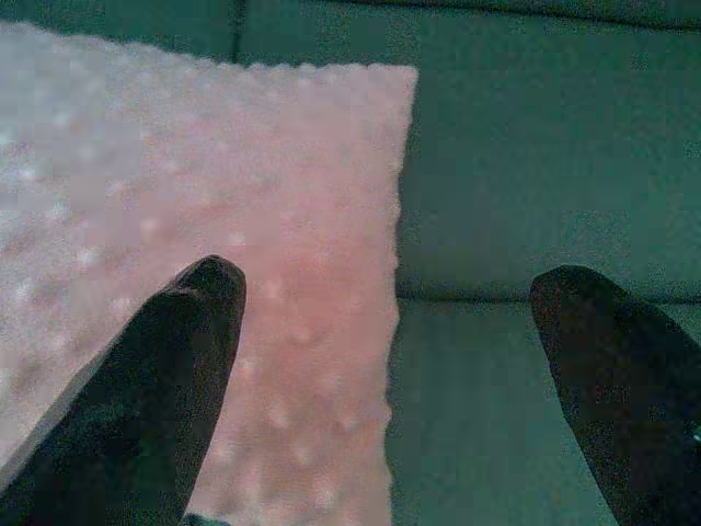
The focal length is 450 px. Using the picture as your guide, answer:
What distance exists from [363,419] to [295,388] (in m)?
0.029

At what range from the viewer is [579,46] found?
1.355 feet

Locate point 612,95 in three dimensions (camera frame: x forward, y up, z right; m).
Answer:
(0.381, 0.142, 0.227)

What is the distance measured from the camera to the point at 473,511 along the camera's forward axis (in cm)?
22.0

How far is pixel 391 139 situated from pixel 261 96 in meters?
0.061

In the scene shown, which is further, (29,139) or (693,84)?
(693,84)

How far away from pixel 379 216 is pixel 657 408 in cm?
12.7

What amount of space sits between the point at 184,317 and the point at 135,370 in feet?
0.043

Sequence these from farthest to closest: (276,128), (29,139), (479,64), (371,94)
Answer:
(479,64), (371,94), (276,128), (29,139)

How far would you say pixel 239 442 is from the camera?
0.129 meters

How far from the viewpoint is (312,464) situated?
140 mm

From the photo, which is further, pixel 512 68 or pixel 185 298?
pixel 512 68

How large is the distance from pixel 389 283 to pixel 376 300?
0.012m

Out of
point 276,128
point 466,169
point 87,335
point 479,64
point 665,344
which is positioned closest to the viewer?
point 665,344

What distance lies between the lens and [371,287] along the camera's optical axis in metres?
0.165

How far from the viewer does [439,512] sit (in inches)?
8.59

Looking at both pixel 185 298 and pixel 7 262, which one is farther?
pixel 7 262

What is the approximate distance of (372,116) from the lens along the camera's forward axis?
0.205 metres

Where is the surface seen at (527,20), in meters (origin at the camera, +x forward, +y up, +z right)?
(0.424, 0.231, 0.170)

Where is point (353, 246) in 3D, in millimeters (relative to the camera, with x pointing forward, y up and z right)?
(164, 5, 1)

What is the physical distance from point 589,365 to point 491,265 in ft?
0.749

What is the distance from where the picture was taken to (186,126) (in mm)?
168

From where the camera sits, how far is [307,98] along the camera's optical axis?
200 mm
